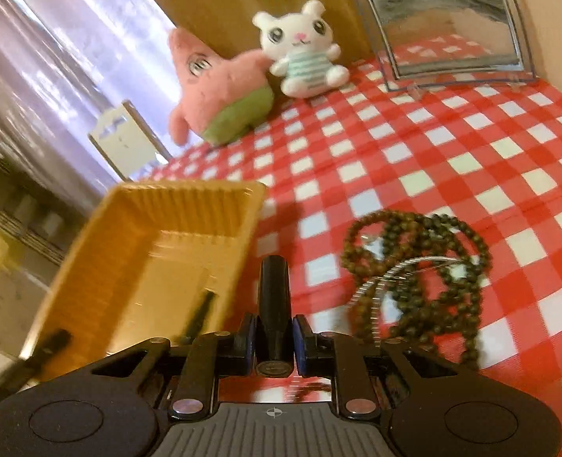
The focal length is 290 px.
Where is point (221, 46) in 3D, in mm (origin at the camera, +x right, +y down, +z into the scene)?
(-109, -350, 478)

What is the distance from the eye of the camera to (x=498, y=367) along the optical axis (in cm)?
12.7

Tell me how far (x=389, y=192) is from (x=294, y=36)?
320 mm

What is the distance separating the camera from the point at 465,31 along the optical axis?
0.831 feet

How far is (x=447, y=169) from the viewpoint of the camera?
0.799ft

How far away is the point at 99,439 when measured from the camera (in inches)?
1.45

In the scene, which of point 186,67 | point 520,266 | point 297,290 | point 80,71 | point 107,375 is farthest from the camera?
point 80,71

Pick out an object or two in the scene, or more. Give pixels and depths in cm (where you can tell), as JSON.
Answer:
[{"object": "black tube", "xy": [273, 293]}, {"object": "beads", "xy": [424, 270], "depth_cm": 19.4}]

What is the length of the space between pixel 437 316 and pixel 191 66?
517mm

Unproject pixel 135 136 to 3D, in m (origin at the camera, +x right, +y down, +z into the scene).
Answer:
(-0.758, -0.496, 1.369)

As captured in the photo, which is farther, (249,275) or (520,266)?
(249,275)

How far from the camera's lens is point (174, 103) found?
53.19 inches

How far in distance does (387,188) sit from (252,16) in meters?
0.42

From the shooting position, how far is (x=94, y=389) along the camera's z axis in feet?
0.17

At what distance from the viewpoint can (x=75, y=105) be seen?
126.4 cm

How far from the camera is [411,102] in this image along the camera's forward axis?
33.8cm

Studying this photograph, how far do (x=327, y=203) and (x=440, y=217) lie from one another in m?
0.12

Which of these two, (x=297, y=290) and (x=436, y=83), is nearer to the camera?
(x=297, y=290)
